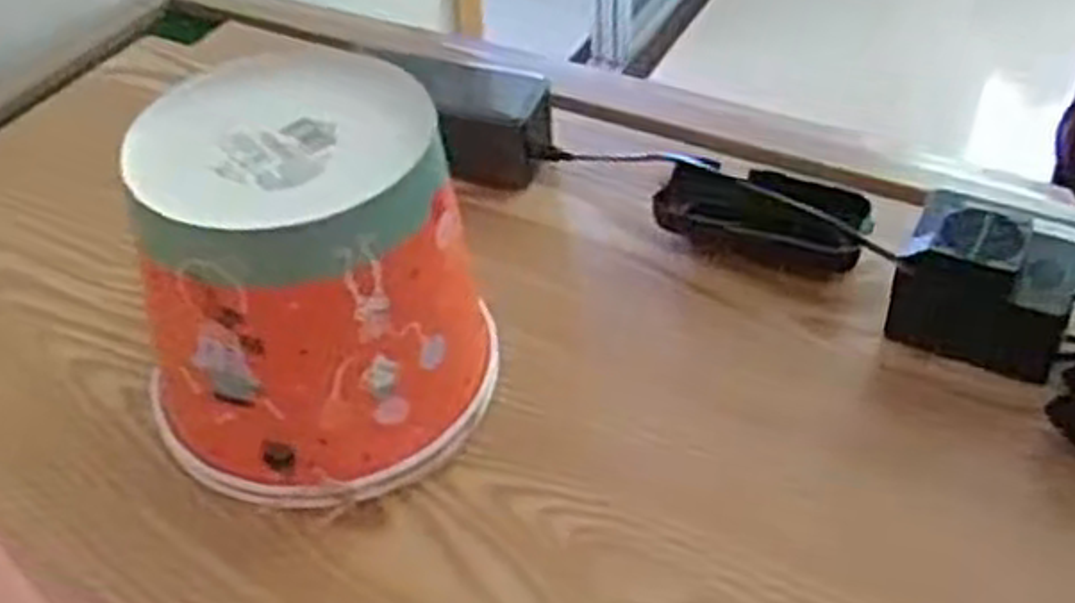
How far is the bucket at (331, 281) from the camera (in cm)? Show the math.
Endpoints: (309, 51), (309, 508)
Real span ≈ 20.5 cm
Span in pixels = 508 − 51 = 457 px
Focal length ≈ 1200 px
Distance from the camera = focal length × real span / span in pixels = 1200 × 20.5 / 457 = 53.8 cm
